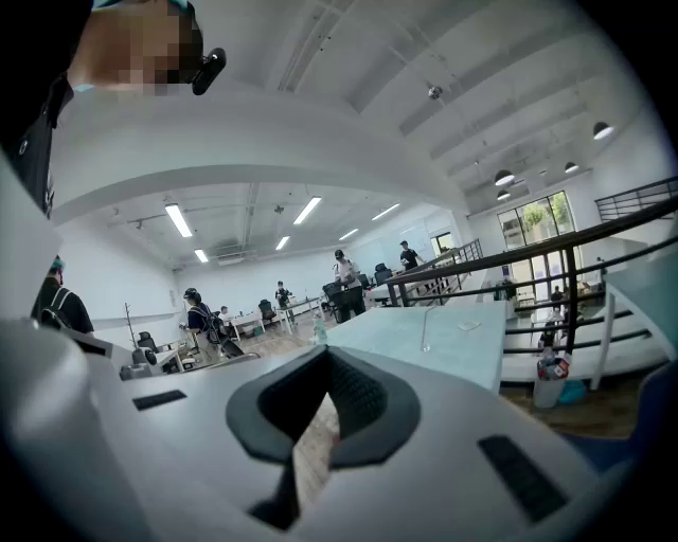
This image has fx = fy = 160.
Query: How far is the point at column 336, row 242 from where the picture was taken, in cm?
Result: 611.6 cm
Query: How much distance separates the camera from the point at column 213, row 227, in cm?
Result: 358.1 cm
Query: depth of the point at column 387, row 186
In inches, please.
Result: 75.4 in
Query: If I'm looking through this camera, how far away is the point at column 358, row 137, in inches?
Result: 69.4 in
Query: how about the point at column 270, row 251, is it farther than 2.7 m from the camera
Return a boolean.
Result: True
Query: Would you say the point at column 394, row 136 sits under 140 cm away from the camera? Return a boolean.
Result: False
